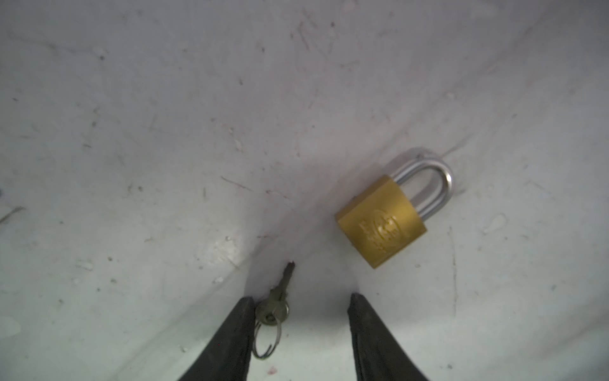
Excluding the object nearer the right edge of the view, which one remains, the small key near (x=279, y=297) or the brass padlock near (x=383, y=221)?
the small key

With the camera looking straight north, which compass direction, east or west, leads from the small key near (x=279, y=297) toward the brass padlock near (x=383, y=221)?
east

